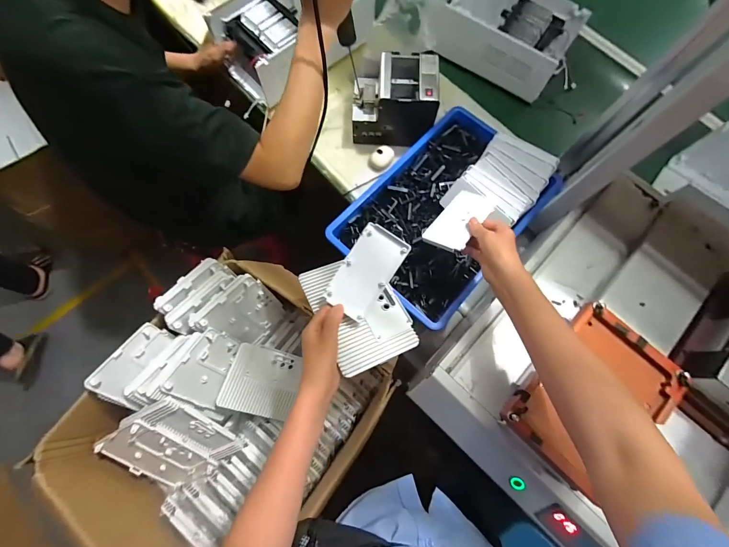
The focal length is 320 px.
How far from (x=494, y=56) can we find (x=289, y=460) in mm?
915

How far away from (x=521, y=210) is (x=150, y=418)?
0.78 metres

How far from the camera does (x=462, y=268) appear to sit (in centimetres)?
65.3

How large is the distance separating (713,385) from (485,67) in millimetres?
760

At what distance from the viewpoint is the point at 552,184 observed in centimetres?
68.4

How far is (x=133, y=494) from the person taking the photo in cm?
65.8

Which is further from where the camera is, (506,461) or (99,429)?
(99,429)

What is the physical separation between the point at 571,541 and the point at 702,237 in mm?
509

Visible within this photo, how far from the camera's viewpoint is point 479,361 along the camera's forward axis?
0.51m

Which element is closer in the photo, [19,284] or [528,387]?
[528,387]

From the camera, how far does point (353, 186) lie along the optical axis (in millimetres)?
746

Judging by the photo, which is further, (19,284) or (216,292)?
(19,284)

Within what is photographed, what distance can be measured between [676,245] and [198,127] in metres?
0.81

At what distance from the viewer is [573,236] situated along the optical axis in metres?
0.56

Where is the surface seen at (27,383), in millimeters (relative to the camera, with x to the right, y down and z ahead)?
(-1366, 446, 1309)

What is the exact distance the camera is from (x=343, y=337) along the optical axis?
0.49 meters

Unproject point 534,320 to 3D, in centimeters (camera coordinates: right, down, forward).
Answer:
(21.1, 5.8, 40.0)

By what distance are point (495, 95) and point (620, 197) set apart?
41.6 centimetres

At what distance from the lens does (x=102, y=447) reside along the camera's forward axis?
1.947ft

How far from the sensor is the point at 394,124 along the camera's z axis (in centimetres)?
73.1

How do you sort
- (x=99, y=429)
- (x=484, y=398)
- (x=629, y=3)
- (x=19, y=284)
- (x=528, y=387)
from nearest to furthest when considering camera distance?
1. (x=528, y=387)
2. (x=484, y=398)
3. (x=99, y=429)
4. (x=629, y=3)
5. (x=19, y=284)

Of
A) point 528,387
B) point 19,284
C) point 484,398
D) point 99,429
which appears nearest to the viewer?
point 528,387

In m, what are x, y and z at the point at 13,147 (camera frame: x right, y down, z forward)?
(-1.133, -0.406, 1.042)
